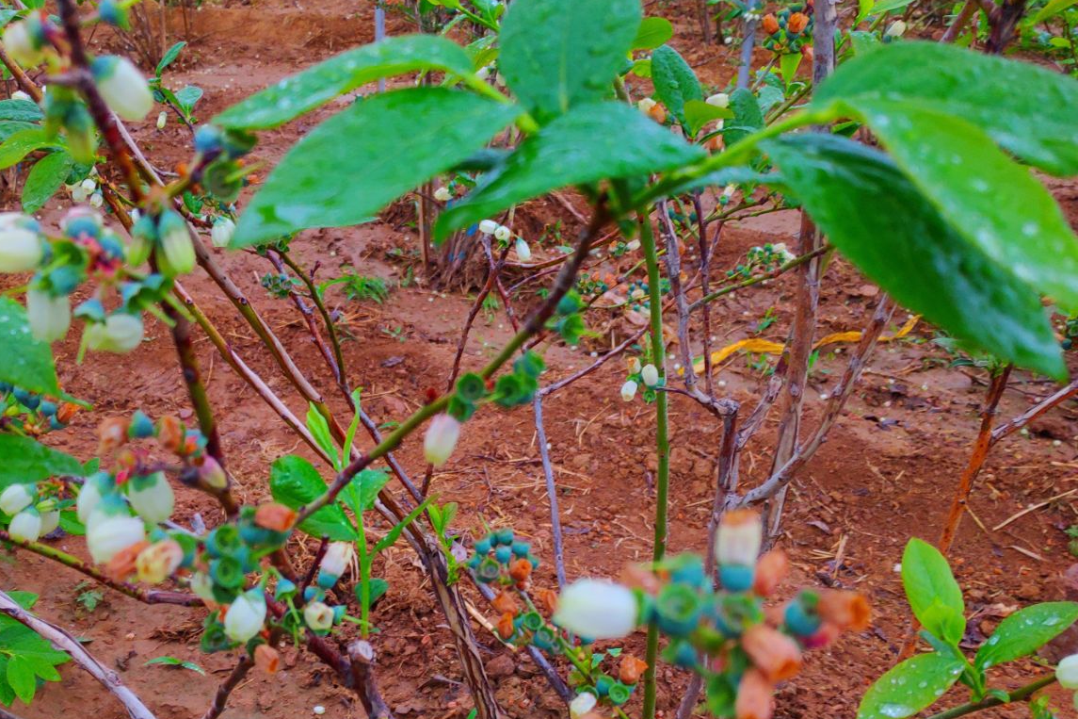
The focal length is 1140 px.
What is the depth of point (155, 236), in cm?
15.1
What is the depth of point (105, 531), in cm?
16.6
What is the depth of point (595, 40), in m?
0.145
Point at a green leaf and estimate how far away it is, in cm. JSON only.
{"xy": [930, 260], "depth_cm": 12.8}
